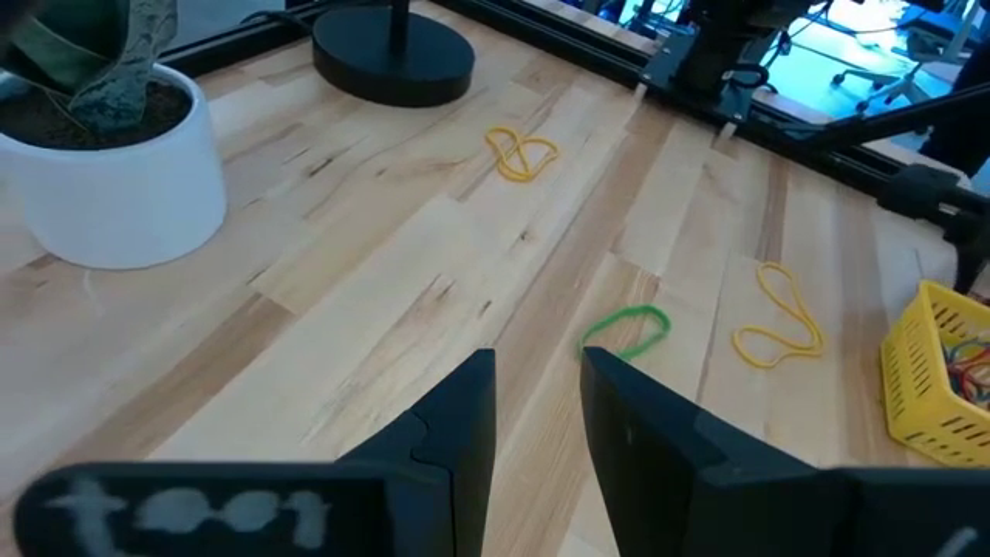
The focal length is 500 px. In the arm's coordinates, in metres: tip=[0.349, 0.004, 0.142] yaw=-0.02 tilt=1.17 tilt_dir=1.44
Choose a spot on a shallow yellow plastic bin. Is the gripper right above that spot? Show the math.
Shallow yellow plastic bin: pixel (936, 423)
Where the gripper would land: below the picture
Error right in the picture ~ 0.279 m
Error up in the picture ~ 0.087 m
Picture right, in the arm's axes = (cos(yaw), sin(yaw)) = (cos(-0.02), sin(-0.02)) = (1.000, -0.020)
Picture up, in the arm's axes = (-sin(yaw), cos(yaw)) = (0.020, 1.000)
Move = error right * picture right + error up * picture up = 0.279 * (1.000, -0.020) + 0.087 * (0.020, 1.000) = (0.281, 0.081) m
Target = tip + move = (0.349, 0.004) + (0.281, 0.081) = (0.630, 0.085) m
Length of the move = sqrt(0.281**2 + 0.081**2) = 0.292 m
Lined up (within 0.02 m)? 0.292 >= 0.02, so no
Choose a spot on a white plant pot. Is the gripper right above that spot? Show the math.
White plant pot: pixel (126, 206)
Where the gripper would land: below the picture
Error right in the picture ~ -0.176 m
Error up in the picture ~ 0.139 m
Picture right, in the arm's axes = (cos(yaw), sin(yaw)) = (cos(-0.02), sin(-0.02)) = (1.000, -0.020)
Picture up, in the arm's axes = (-sin(yaw), cos(yaw)) = (0.020, 1.000)
Move = error right * picture right + error up * picture up = -0.176 * (1.000, -0.020) + 0.139 * (0.020, 1.000) = (-0.173, 0.143) m
Target = tip + move = (0.349, 0.004) + (-0.173, 0.143) = (0.176, 0.147) m
Length of the move = sqrt((-0.173)**2 + 0.143**2) = 0.224 m
Lined up (within 0.02 m)? 0.224 >= 0.02, so no
